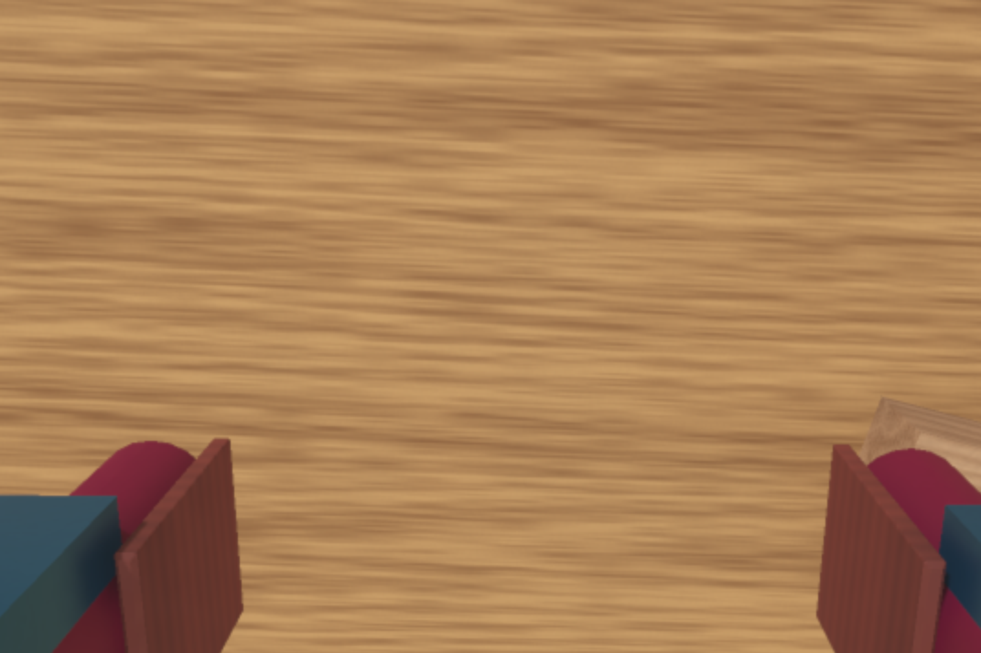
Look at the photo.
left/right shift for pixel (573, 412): Right by 8 mm.
